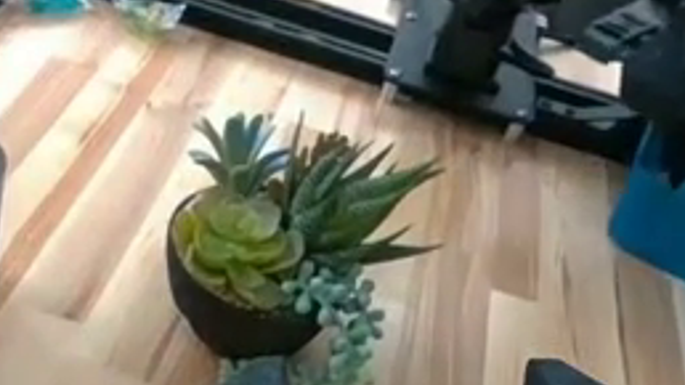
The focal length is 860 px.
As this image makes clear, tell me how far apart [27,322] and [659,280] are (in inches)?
16.71

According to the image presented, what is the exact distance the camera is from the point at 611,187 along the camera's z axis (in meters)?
0.688

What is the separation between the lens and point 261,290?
16.64 inches

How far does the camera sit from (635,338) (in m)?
0.557

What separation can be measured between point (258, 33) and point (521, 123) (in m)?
0.227

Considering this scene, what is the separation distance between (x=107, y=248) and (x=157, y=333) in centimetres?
7.0

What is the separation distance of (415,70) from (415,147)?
8.0 cm

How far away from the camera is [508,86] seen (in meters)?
0.723

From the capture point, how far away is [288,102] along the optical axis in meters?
0.673

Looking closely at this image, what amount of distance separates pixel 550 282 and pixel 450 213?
0.282 ft

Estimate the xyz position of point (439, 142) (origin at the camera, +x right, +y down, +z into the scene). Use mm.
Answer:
(75, -38, 680)

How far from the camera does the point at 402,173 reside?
43.9cm

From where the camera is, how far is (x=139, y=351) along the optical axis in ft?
1.491

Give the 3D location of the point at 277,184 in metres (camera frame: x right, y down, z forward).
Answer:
(-0.034, -0.004, 0.453)

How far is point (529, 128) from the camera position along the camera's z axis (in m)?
0.716

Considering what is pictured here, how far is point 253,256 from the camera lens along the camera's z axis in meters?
0.425

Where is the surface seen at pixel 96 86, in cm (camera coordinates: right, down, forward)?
(-17.8, -7.6, 62.7)
